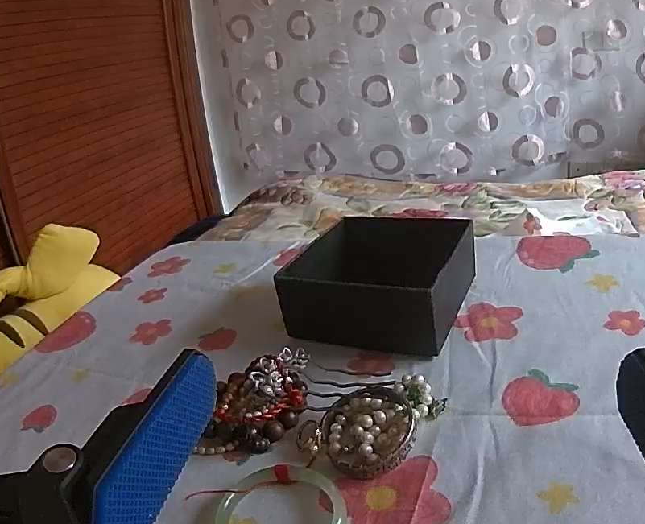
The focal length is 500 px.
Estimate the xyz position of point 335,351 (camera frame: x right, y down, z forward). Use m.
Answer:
(0.009, 0.069, 0.379)

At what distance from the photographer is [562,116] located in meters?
1.934

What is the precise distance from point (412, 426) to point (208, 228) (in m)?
1.225

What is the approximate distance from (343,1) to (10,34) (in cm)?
159.1

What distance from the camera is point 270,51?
7.291ft

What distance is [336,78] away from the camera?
2.186m

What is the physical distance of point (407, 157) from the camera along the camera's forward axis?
2.241m

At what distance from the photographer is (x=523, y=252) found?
464mm

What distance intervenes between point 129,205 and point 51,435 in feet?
3.288

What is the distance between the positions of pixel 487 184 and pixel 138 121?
3.485 ft

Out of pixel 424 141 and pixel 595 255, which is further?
pixel 424 141

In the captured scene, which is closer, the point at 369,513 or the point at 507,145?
the point at 369,513

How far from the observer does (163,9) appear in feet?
4.224

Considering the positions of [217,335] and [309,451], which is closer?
[309,451]

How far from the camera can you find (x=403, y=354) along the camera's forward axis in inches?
14.02

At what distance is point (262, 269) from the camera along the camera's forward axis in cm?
54.0

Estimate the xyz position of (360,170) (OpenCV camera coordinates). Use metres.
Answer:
(0.177, -0.437, 2.340)
